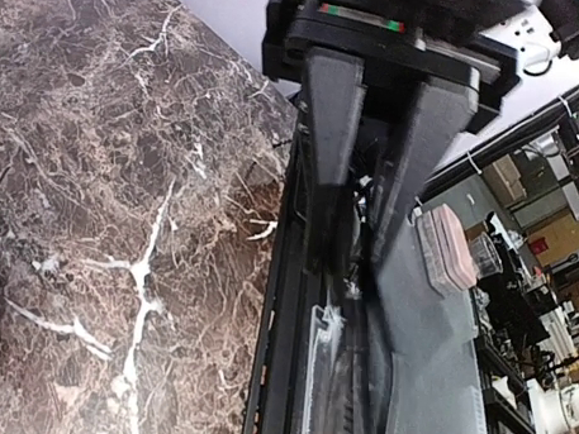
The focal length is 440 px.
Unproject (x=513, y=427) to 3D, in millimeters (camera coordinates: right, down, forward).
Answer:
(450, 408, 714)

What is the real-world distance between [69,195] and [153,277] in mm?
84

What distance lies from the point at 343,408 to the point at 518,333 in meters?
3.66

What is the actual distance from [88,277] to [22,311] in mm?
52

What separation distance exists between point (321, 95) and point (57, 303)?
0.19 m

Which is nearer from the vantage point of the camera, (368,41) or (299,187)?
(368,41)

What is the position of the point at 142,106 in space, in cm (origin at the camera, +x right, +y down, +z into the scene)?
(-13.4, -10.3, 37.7)

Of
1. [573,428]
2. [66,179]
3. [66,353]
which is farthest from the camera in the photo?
[573,428]

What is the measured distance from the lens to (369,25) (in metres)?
0.15

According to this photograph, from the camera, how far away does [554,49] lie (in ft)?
1.23

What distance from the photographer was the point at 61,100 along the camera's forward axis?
30.6cm

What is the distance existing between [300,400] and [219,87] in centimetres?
36.1

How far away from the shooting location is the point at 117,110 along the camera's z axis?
349 mm

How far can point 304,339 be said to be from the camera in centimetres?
38.5

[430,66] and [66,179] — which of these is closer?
[430,66]

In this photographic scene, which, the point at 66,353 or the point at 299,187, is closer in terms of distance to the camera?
the point at 66,353

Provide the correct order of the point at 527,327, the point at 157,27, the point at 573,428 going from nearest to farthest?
the point at 157,27, the point at 573,428, the point at 527,327

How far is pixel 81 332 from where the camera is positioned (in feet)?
0.76

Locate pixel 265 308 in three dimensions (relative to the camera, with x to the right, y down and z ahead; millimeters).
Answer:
(-21, 78, 366)

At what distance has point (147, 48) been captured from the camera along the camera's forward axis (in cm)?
43.0

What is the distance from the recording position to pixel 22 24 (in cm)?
30.6

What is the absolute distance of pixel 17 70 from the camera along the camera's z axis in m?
0.28
